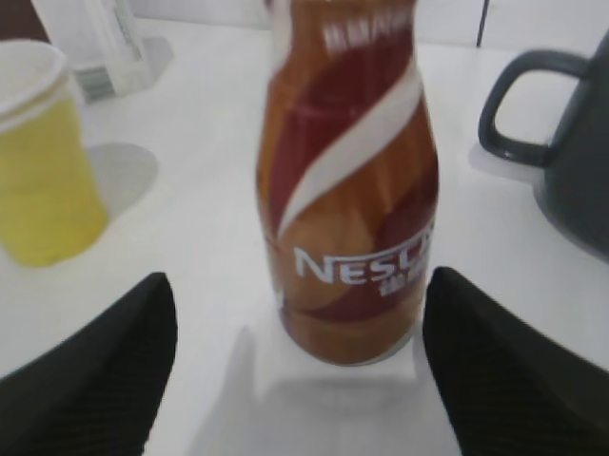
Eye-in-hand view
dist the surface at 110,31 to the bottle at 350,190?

26.1 centimeters

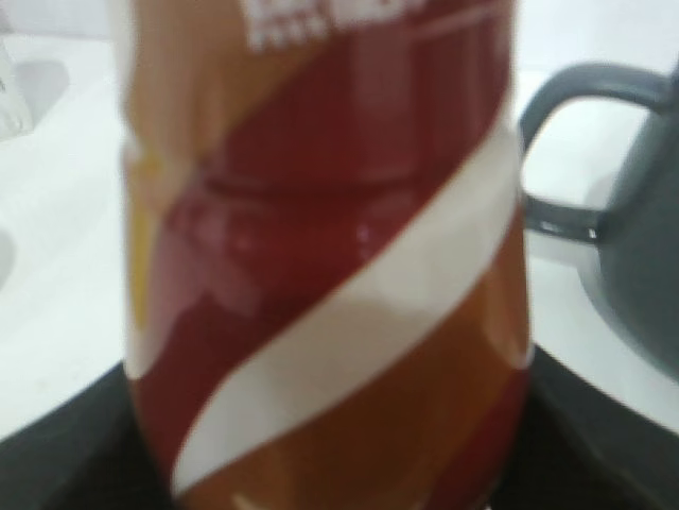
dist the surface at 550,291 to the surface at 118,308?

16.6 centimeters

